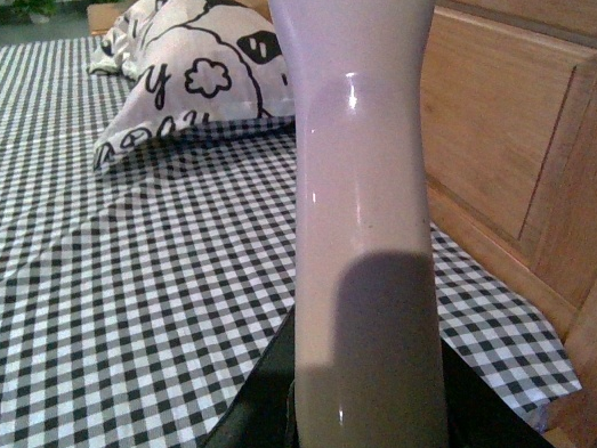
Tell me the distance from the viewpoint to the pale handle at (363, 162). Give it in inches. 3.0 inches
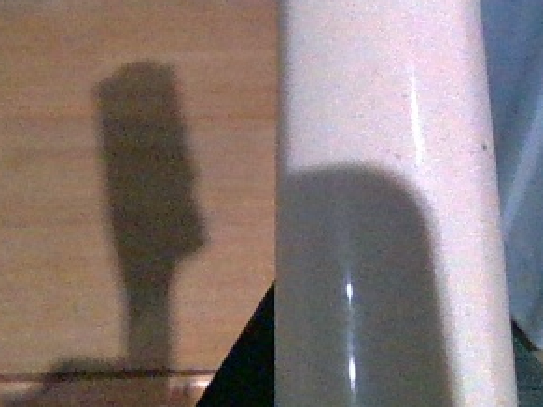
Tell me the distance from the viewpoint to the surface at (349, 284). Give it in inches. 2.8 inches
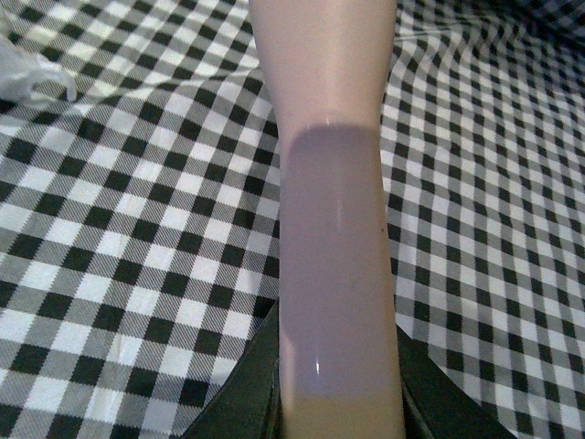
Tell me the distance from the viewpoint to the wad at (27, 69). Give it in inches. 6.8 inches
